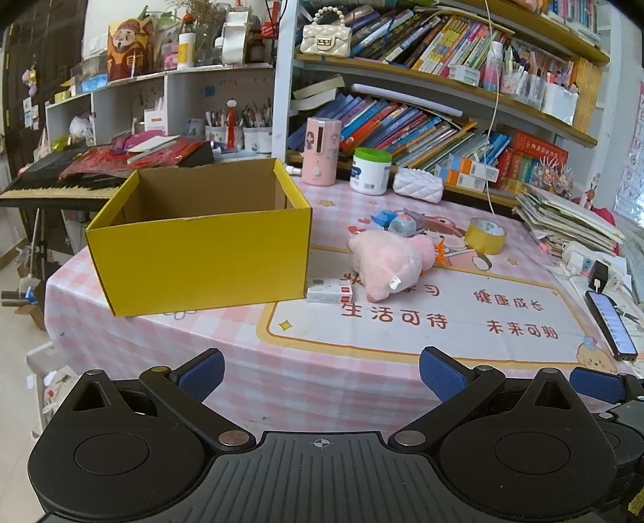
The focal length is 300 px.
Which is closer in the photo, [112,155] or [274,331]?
[274,331]

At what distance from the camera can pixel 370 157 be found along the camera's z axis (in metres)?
0.641

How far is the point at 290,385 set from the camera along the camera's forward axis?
311mm

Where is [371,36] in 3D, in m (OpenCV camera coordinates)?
(0.122, -0.619, 0.581)

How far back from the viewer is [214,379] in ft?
0.396

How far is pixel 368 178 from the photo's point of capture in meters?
0.664

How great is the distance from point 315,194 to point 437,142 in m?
0.400

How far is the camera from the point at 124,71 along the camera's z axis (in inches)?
26.02

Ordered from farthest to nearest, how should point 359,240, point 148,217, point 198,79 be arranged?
point 198,79 → point 148,217 → point 359,240

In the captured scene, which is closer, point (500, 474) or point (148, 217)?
point (500, 474)

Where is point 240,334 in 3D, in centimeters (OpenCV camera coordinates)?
(-8.9, 6.0, 30.6)

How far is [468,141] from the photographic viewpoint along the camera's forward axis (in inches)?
28.51

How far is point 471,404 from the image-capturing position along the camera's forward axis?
72 mm

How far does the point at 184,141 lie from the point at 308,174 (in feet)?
1.297

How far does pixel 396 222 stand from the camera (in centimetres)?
44.4

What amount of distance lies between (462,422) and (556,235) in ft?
2.383

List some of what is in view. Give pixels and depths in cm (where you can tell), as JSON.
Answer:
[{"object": "keyboard", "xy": [60, 181]}, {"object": "yellow tape roll", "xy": [485, 235], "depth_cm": 50.8}, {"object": "open yellow cardboard box", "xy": [201, 250], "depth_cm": 28.3}, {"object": "grey-blue toy", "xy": [401, 223], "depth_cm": 43.8}, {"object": "pink plush pig", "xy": [389, 260], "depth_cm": 34.1}]

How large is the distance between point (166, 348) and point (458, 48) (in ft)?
3.052
